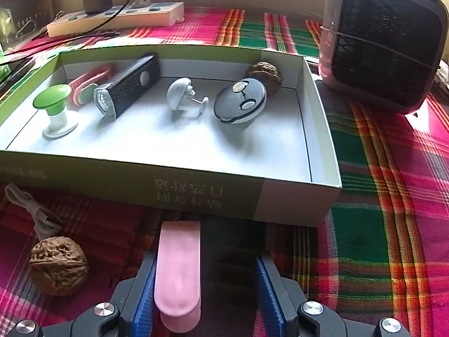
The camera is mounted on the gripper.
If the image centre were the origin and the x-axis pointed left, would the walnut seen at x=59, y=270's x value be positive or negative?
positive
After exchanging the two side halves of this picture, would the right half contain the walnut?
yes
